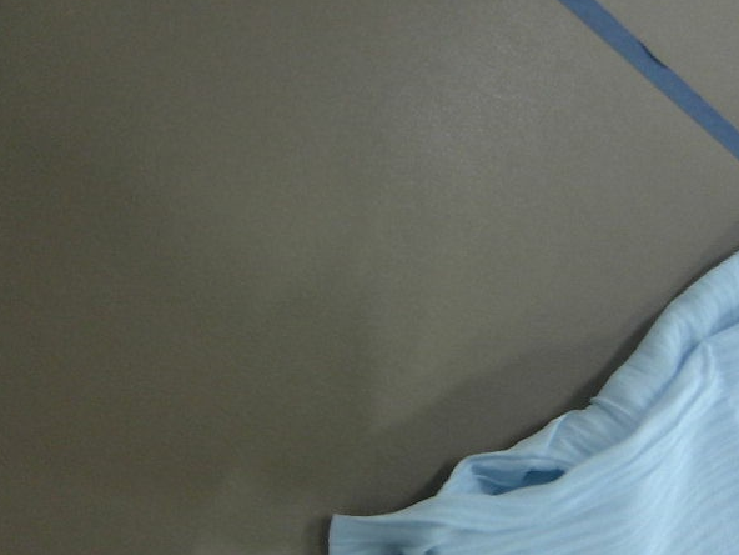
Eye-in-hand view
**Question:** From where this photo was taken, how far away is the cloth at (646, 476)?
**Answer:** about 196 mm

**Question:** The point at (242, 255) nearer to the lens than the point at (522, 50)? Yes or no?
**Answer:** yes

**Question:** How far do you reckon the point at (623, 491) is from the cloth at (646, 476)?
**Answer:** about 10 mm

